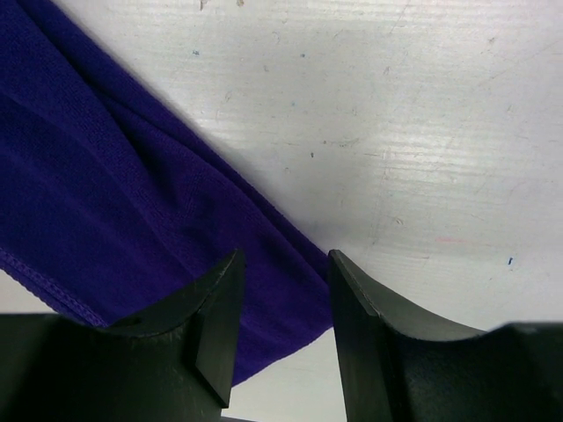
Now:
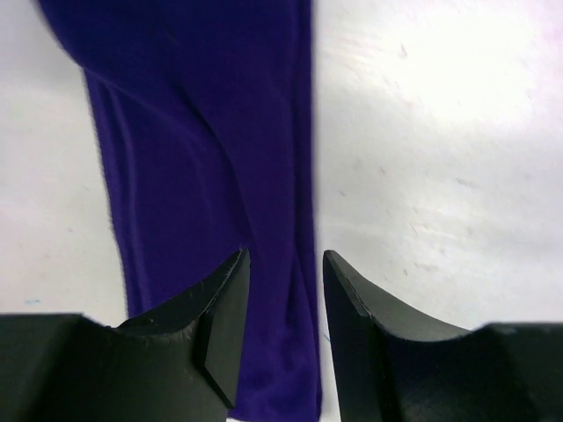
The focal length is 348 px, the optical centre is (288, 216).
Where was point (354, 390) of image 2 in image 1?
on the gripper
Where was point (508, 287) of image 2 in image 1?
[448, 138]
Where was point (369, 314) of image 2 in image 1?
on the gripper
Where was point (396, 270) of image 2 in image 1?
[290, 145]
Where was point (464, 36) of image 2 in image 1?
out of view
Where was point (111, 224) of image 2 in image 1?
out of view
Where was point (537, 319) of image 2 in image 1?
[495, 177]
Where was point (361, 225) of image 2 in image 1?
[225, 87]
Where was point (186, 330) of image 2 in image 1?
on the gripper
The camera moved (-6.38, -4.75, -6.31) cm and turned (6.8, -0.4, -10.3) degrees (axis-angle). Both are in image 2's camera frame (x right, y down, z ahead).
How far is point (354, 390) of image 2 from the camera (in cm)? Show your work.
Same point in image 1: it moves with the camera, so can't triangulate
Depth ≈ 8.2 cm
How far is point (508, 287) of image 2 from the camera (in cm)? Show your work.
Same point in image 1: (448, 138)
Lens distortion: small
With the camera's turn undone = (448, 138) rotated by (-6.8, 0.4, 10.3) degrees = (456, 210)
Parallax in y = 210 - 287 = -77 px
Pixels from centre = 210 - 216 = -6 px
Depth = (focal length × move down - pixels from centre × move ahead) / parallax = (348 × (-4.75) - (-6) × (-6.31)) / (-77) = (-1653 - 37.86) / (-77) = -1690.86 / (-77) = 22.0 cm
